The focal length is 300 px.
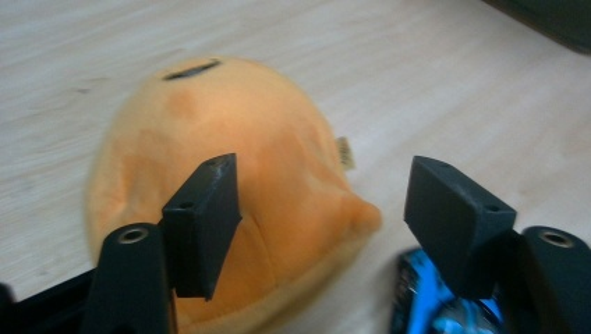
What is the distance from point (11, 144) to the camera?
0.229 m

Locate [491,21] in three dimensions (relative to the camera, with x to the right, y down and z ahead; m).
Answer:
(0.213, -0.159, 0.326)

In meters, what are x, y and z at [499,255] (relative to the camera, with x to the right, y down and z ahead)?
(0.049, 0.021, 0.073)

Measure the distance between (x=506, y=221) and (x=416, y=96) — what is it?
0.214 m

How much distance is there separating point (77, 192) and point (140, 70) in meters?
0.125

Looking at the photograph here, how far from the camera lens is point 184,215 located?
69 millimetres

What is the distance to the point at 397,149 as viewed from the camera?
0.768 ft

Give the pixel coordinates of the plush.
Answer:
[268, 184]

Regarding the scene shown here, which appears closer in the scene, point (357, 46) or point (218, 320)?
point (218, 320)

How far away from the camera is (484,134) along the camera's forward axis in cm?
24.4

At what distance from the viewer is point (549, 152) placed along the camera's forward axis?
0.237m

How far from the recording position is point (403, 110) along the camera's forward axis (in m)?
0.255

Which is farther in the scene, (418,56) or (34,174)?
(418,56)

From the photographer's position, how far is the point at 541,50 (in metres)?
0.302

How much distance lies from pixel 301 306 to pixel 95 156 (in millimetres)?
184

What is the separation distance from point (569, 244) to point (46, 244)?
0.252 meters

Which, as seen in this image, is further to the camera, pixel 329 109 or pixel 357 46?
pixel 357 46

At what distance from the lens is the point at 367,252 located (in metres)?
0.192
